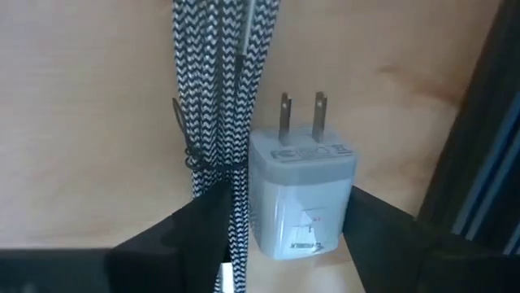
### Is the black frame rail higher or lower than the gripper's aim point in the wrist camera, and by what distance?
To line the gripper up with the black frame rail in its own frame, it must move 1.2cm up.

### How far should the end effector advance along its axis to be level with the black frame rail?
Projected onto the approach axis, the distance from the fingertips to the black frame rail comes to 1.8cm.

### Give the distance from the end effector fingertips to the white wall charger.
Straight-line range from the fingertips to the white wall charger: 3.0cm.

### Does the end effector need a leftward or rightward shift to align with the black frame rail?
Relative to the end effector, the black frame rail falls on the right.

